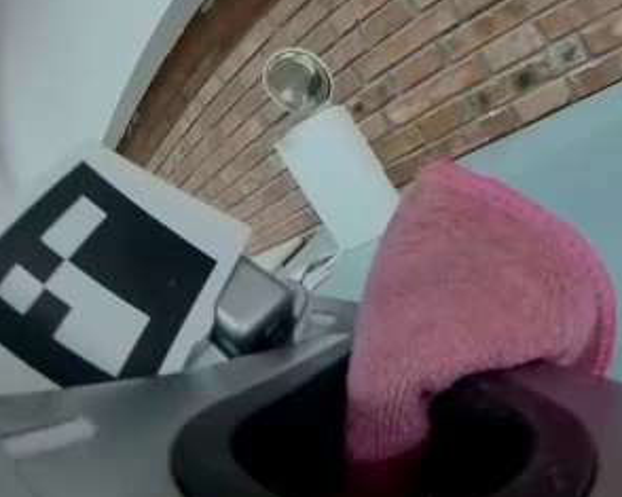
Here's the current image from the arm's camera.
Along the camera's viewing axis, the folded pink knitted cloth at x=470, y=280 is 83 millimetres out.
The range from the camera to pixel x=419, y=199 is 104 millimetres.
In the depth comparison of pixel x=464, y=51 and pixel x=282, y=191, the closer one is pixel x=464, y=51.
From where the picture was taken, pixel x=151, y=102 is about 1036 millimetres away.
